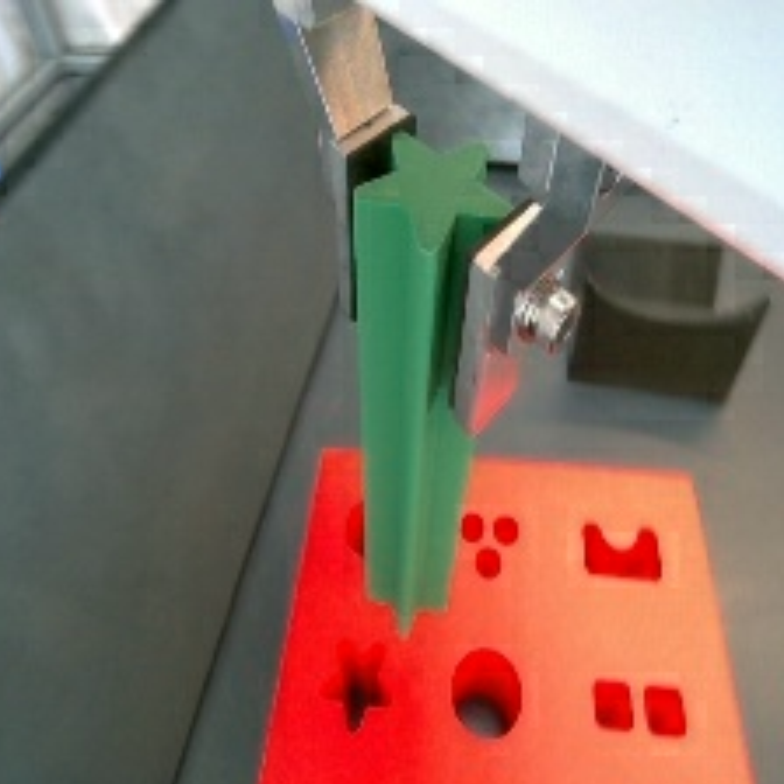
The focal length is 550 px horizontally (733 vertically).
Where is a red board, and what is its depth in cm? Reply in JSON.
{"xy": [582, 645], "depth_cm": 28.5}
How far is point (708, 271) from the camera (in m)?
0.454
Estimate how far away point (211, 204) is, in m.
0.419
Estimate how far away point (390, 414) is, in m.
0.158
